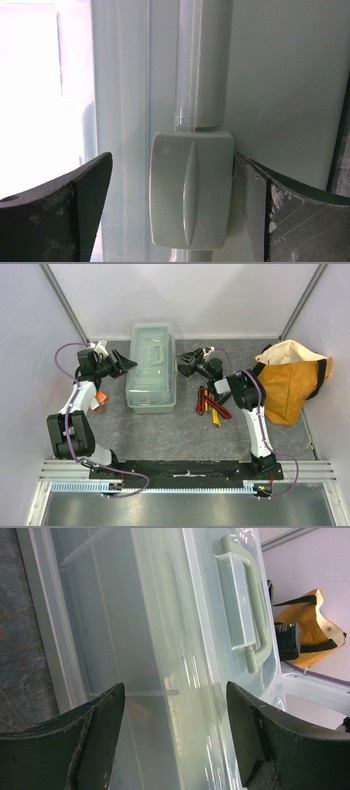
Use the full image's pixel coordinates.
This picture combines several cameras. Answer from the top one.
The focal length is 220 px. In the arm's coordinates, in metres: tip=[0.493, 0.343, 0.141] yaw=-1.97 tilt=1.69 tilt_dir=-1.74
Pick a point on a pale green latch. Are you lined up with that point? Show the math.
Pale green latch: at (191, 202)
Spot straight below the gripper: (217, 161)
Error right in the picture ≈ -0.027 m
Error up in the picture ≈ 0.010 m (as if seen from straight overhead; perspective puts the point's pixel below the landing spot)
Picture right, in the arm's axes = (cos(yaw), sin(yaw)) = (cos(-1.97), sin(-1.97)) = (-0.389, -0.921)
Picture up, in the arm's axes = (-sin(yaw), cos(yaw)) = (0.921, -0.389)
Move = error right * picture right + error up * picture up = -0.027 * (-0.389, -0.921) + 0.010 * (0.921, -0.389) = (0.020, 0.021) m
Target = tip + move = (0.493, 0.343) + (0.020, 0.021) = (0.513, 0.364) m
Length of the move = sqrt(0.020^2 + 0.021^2) = 0.029 m
Lined up (within 0.02 m)? 0.029 >= 0.02, so no
